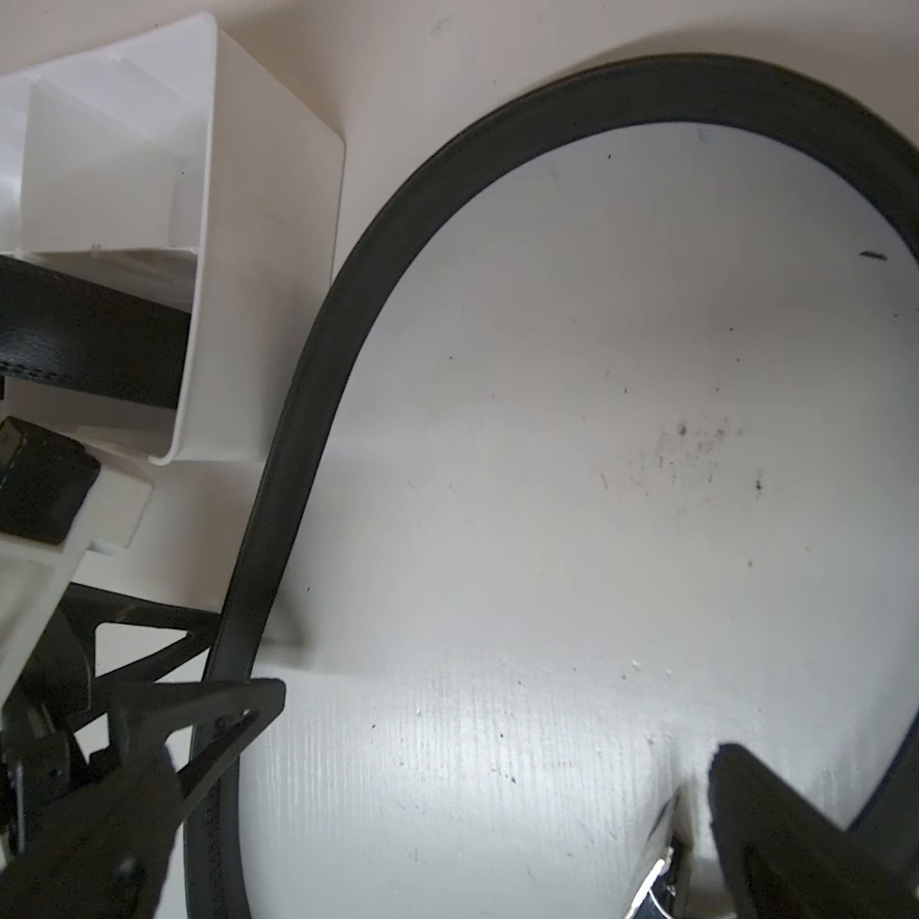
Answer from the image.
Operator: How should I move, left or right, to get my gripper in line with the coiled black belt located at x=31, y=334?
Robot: Left.
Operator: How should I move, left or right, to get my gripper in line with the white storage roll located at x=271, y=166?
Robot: Left.
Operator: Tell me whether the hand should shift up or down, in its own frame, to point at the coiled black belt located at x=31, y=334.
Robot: Up.
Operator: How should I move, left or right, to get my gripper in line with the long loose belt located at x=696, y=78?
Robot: Right.
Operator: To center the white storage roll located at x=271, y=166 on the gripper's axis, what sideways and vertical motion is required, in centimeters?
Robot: Left by 7.0 cm, up by 9.5 cm.
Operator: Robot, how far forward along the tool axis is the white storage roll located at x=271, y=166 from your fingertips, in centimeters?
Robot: 19.8 cm.
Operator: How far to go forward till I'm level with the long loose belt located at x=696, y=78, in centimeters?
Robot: 16.6 cm.
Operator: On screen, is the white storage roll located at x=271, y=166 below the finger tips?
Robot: No.
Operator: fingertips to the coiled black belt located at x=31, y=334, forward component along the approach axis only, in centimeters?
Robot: 13.0 cm.
